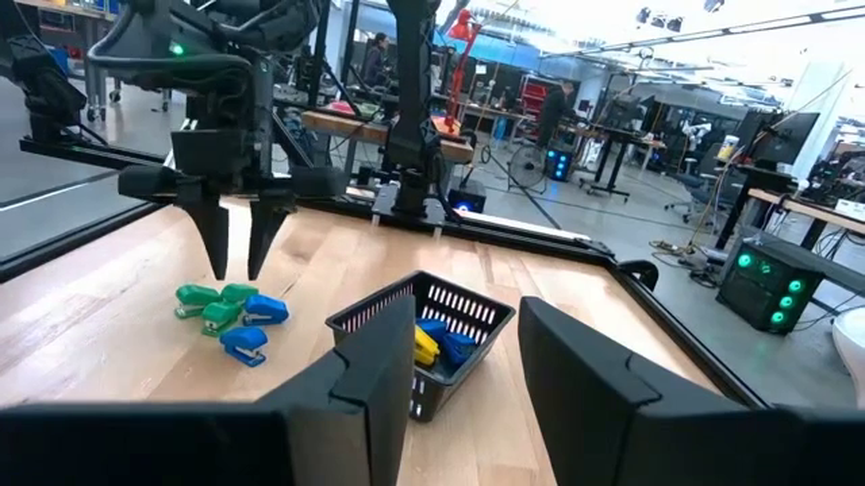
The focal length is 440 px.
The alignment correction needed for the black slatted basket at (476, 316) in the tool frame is 0.035 m right and 0.168 m down.
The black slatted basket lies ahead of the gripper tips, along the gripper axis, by 0.289 m.
